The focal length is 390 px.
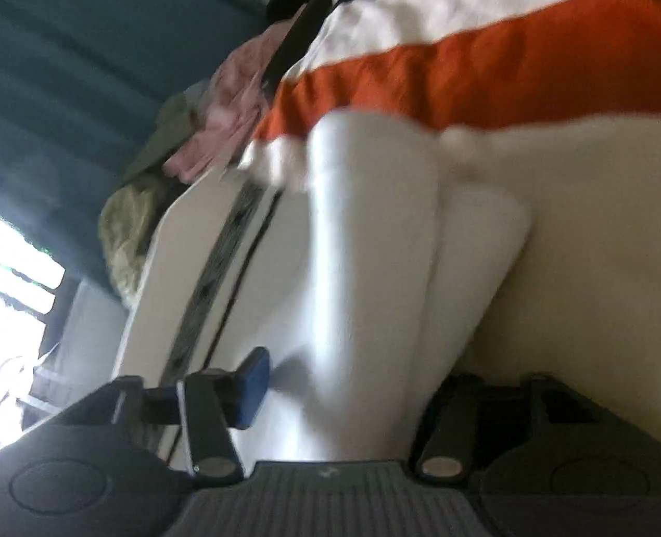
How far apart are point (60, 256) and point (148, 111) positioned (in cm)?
66.1

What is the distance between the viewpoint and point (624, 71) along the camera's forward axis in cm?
9.6

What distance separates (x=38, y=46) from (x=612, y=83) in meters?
1.829

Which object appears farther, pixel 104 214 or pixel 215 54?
pixel 215 54

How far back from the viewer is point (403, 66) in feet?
0.756

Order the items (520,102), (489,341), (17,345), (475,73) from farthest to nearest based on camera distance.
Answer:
(17,345)
(475,73)
(520,102)
(489,341)

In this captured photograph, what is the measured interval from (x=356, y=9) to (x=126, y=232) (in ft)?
3.448

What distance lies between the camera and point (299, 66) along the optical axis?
395mm

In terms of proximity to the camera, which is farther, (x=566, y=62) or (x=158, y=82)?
(x=158, y=82)

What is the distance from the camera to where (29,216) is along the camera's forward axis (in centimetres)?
113.3

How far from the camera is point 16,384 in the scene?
105.8 cm

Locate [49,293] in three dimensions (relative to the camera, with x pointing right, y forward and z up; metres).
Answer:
(-1.254, 1.396, -0.114)

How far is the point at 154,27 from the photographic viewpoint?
1.282 m

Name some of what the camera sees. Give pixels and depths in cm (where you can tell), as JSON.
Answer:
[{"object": "pink garment", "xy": [231, 117], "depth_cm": 98.7}, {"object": "white socks", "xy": [370, 264]}, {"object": "cream fleece blanket", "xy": [610, 280], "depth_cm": 8.6}]

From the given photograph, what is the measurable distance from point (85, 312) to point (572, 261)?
1641mm

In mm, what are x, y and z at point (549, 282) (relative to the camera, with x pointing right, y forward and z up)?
(66, 103, -4)

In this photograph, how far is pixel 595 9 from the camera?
0.357 ft

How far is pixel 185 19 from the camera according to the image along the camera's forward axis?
4.384 ft
